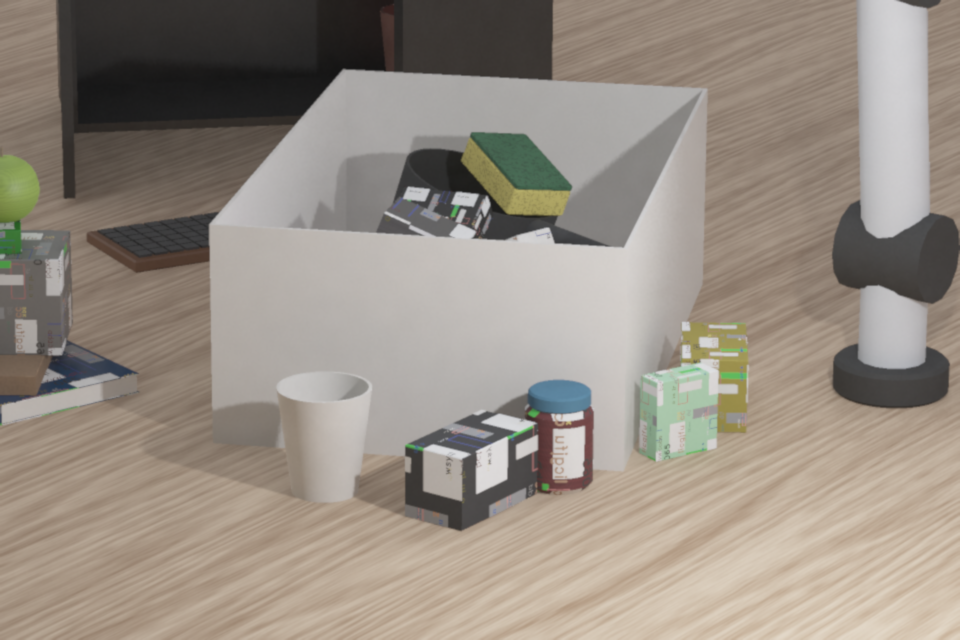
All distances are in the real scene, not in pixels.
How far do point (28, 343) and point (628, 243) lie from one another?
63.9 cm

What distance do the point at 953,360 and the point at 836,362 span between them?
0.171 meters

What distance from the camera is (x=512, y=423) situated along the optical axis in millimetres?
3615

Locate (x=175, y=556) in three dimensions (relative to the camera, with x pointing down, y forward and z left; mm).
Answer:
(211, 3484, 272)

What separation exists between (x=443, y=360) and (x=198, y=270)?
66.4cm

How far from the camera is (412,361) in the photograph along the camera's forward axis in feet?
12.152

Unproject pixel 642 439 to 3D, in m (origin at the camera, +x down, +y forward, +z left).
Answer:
(0.114, 3.737, -0.156)

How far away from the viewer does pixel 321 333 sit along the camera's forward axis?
146.13 inches

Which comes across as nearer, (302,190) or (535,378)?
(535,378)

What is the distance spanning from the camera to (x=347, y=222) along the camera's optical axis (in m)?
4.309

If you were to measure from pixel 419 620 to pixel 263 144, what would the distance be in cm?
153.2

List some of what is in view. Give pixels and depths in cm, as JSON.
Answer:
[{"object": "jar", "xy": [562, 435], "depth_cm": 361.4}]

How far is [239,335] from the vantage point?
3.727 meters

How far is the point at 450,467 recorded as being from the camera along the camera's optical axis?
3535mm

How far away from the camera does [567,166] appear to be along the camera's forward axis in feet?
13.922

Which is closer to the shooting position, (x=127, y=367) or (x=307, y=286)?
(x=307, y=286)

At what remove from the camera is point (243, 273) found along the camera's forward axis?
12.163 feet

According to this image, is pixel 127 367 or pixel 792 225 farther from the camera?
pixel 792 225
